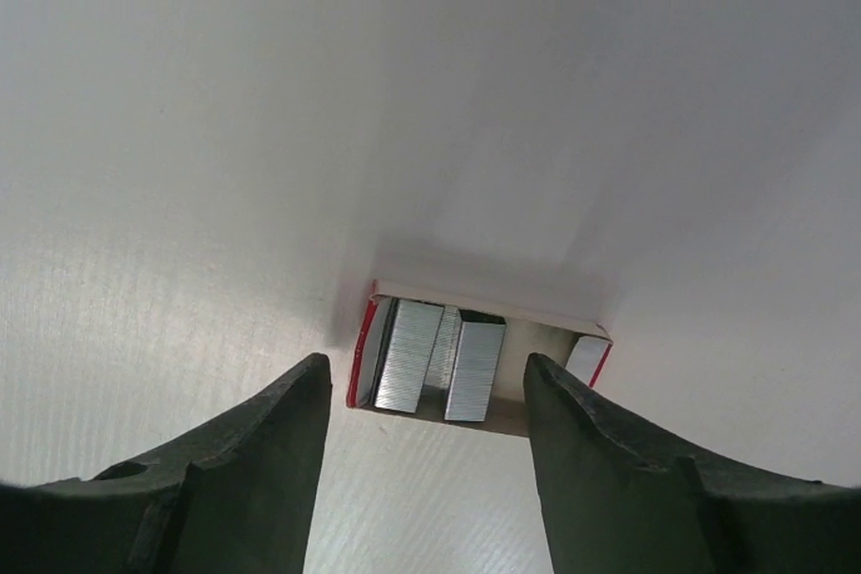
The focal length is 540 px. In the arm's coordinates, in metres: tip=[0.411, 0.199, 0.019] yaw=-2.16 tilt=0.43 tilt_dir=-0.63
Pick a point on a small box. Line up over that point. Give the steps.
Small box: at (445, 344)
Going straight down, the gripper lands at: (426, 355)
Offset right in the picture ≈ 0.006 m
Offset up in the picture ≈ 0.000 m
Picture right, in the arm's axes = (cos(yaw), sin(yaw)) = (cos(-2.16), sin(-2.16)) = (-0.556, -0.831)
Picture up, in the arm's axes = (-sin(yaw), cos(yaw)) = (0.831, -0.556)
Move = offset right × picture right + offset up × picture up = 0.006 × (-0.556, -0.831) + 0.000 × (0.831, -0.556) = (-0.003, -0.005) m
Goal = tip + move = (0.411, 0.199) + (-0.003, -0.005) = (0.408, 0.194) m
Length of the move = √((-0.003)² + (-0.005)²) = 0.006 m
Lined up before the move (within 0.02 m)? 0.006 < 0.02, so yes
